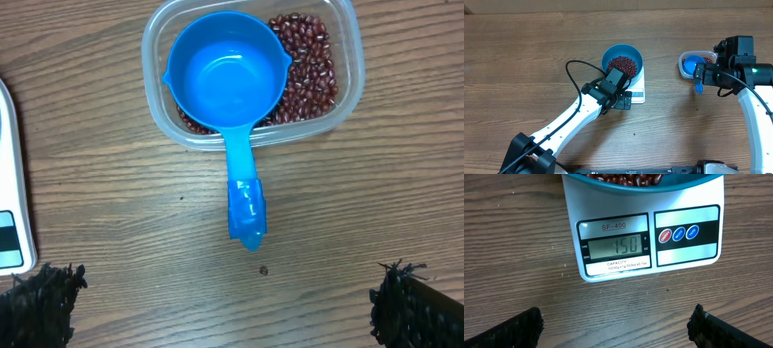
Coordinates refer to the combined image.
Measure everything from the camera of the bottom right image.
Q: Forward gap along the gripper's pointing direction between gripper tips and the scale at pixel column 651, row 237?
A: Something like 7.9 cm.
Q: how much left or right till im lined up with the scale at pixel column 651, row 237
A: Roughly 3.2 cm to the right.
